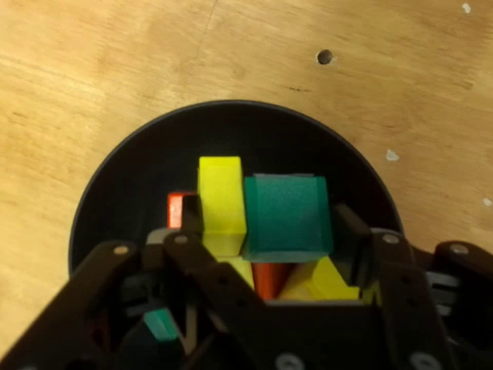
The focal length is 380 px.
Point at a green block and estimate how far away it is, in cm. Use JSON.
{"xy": [287, 207], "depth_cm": 15.8}
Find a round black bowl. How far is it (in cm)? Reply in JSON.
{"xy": [323, 155], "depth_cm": 20.7}
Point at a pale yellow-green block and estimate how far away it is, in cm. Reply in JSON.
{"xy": [221, 171], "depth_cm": 17.0}
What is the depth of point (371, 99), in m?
0.240
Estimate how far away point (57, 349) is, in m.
0.079
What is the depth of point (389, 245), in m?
0.120
